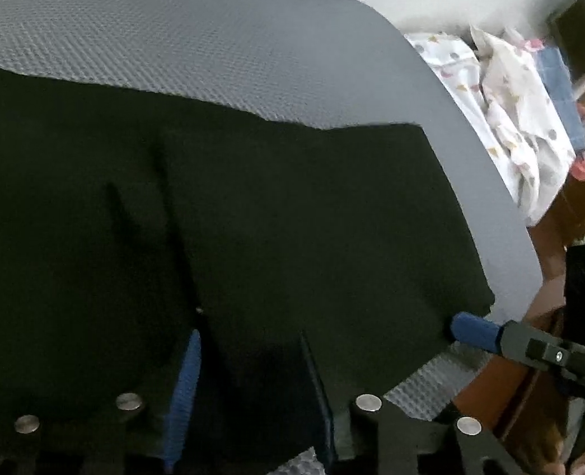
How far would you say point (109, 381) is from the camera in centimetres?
10.2

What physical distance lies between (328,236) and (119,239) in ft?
0.35

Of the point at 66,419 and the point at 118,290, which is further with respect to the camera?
the point at 118,290

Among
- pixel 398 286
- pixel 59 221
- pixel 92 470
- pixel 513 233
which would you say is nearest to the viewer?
pixel 92 470

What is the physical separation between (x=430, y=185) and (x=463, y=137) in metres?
0.24

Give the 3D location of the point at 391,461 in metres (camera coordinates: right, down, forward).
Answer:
(0.022, 0.047, 0.059)

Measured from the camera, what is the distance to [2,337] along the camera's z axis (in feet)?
0.28

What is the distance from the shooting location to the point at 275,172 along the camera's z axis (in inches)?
7.37

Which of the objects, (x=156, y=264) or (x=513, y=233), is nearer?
(x=156, y=264)

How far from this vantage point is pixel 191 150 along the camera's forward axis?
163 millimetres

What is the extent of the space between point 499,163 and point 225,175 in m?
0.75

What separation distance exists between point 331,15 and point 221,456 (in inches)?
19.87

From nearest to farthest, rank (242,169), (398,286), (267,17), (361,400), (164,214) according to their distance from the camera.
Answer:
(361,400) → (164,214) → (242,169) → (398,286) → (267,17)

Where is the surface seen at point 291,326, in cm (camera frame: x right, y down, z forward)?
(0.0, 4.0, 15.1)

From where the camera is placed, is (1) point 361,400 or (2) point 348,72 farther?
(2) point 348,72

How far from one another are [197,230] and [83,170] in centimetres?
6.0

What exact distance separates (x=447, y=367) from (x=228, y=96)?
0.23 meters

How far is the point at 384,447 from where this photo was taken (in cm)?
6.4

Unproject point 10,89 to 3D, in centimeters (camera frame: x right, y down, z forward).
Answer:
(-14.4, -8.0, 12.2)

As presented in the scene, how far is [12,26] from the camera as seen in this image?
143 mm

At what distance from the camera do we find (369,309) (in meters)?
0.18

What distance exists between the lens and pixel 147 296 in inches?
4.91

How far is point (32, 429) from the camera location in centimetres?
5.4
